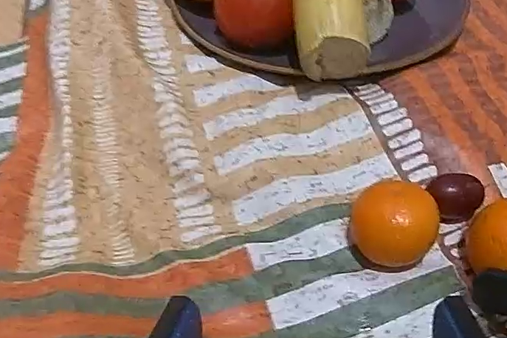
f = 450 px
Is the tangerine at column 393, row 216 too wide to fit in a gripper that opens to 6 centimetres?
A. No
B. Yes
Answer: A
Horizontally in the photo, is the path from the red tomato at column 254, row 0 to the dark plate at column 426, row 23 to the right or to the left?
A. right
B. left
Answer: A
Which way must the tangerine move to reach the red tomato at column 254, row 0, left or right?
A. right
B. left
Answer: B
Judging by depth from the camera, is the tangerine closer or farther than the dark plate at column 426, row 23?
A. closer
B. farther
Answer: A
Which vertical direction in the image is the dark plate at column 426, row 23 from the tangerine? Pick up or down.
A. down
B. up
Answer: B
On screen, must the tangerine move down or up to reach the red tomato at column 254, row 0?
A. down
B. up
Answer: B
